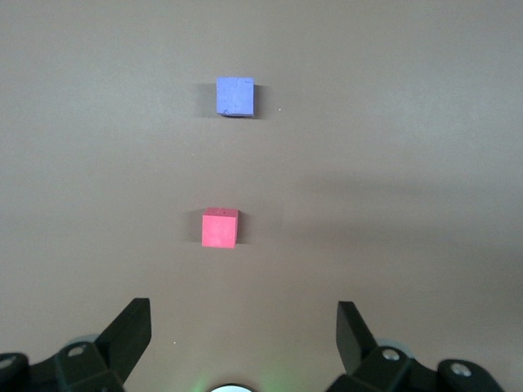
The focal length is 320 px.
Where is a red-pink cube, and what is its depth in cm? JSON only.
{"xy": [221, 227], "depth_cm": 57.2}
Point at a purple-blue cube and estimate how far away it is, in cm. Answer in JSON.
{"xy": [235, 97], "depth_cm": 52.9}
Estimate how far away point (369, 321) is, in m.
0.679
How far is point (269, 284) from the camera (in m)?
0.657
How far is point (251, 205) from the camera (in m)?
0.624
